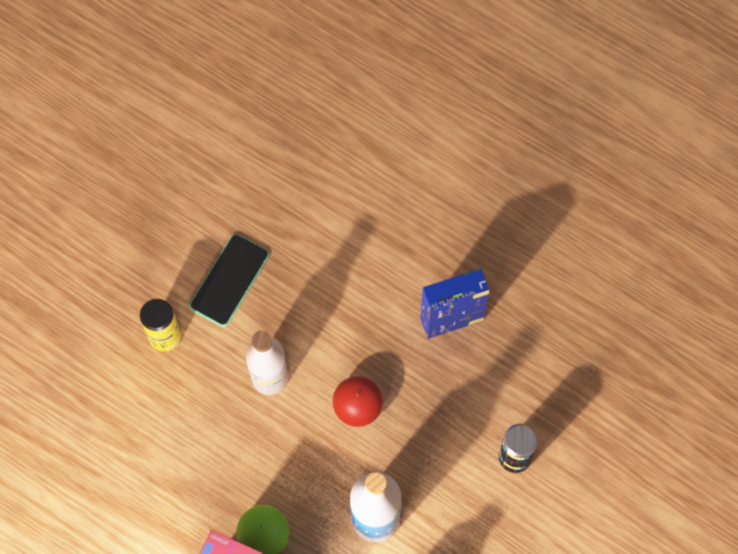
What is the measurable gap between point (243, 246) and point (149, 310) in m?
0.23

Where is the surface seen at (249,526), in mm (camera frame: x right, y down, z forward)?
(-184, 384, 2952)

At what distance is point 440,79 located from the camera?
10.643 feet

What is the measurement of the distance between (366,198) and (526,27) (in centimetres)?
41.1

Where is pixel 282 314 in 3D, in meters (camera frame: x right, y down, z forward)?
(-0.141, 0.061, 3.126)

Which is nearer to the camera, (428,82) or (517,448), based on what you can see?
(517,448)

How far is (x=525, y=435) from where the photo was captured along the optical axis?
115.34 inches

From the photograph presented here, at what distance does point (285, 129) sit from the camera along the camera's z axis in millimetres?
3219

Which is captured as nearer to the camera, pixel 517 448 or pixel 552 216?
pixel 517 448

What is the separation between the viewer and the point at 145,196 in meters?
3.19

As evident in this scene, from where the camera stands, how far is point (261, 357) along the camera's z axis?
2915 millimetres

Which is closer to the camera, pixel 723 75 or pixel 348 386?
pixel 348 386

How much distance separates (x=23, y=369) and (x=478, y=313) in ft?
2.43

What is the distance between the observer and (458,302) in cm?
295.9

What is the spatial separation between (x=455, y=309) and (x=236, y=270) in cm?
38.5

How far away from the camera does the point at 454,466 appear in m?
3.05

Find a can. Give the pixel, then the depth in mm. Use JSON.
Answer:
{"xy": [517, 448], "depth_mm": 2924}

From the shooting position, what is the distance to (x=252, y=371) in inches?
116.99
